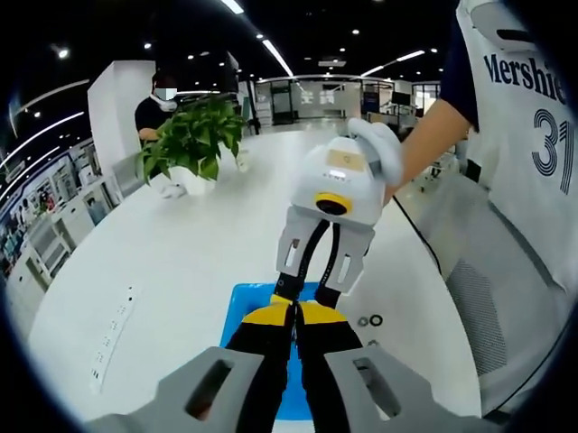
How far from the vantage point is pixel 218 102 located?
0.512 meters

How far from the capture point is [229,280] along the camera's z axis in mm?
304

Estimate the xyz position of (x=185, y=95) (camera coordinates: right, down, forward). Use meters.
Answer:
(-2.958, -3.403, 3.866)

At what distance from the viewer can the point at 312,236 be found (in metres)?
0.178

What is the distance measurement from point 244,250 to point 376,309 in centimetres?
26.5

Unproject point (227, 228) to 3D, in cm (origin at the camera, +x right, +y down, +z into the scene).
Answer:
(-15.4, 2.6, 43.4)

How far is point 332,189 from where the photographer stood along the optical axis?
0.394ft

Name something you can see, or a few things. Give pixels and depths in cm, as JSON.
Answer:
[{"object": "potted plant", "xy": [195, 135], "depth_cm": 44.2}]

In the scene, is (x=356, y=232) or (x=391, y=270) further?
(x=391, y=270)

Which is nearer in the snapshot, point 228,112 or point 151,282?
point 151,282

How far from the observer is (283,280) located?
16.9 centimetres

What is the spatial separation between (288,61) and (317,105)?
1.781 m

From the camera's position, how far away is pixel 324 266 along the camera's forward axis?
0.318 meters

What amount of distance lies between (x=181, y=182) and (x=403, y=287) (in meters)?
0.724

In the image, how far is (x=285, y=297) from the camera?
163 millimetres

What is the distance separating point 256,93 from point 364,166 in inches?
273.16

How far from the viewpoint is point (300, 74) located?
4.916 m

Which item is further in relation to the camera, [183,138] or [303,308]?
[183,138]
